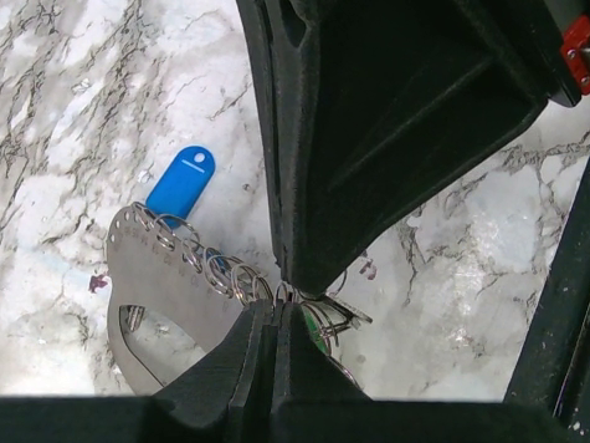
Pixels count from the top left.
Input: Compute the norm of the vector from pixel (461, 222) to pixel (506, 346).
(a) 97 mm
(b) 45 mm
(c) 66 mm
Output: (c) 66 mm
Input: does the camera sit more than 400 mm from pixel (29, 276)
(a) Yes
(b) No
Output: (b) No
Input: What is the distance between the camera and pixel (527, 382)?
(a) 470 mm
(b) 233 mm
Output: (b) 233 mm
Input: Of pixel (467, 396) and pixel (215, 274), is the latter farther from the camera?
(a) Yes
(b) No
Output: (b) No
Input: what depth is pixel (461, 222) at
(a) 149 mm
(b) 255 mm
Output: (b) 255 mm
